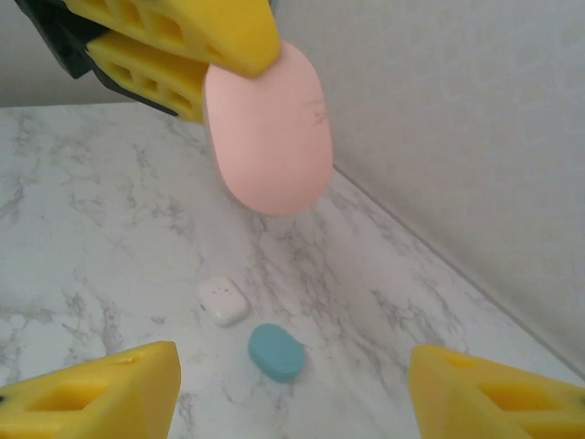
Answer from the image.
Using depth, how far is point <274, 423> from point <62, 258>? 28.3 centimetres
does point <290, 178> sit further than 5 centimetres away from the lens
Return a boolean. true
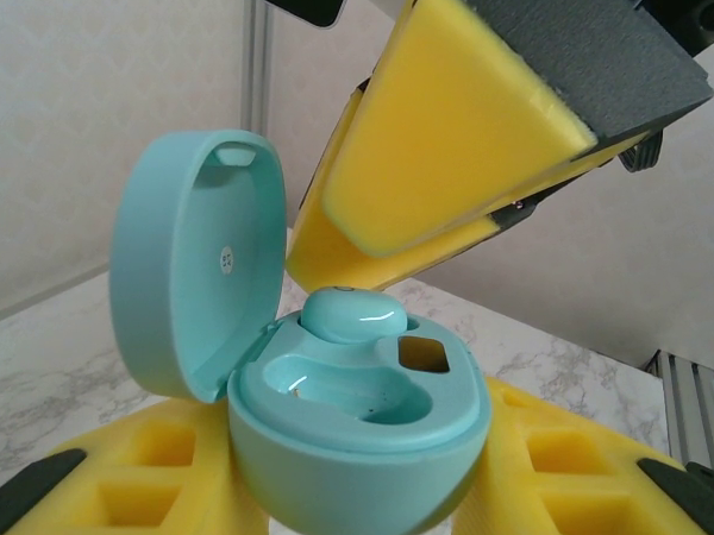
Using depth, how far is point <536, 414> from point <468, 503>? 1.7 centimetres
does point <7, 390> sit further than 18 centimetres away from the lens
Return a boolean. true
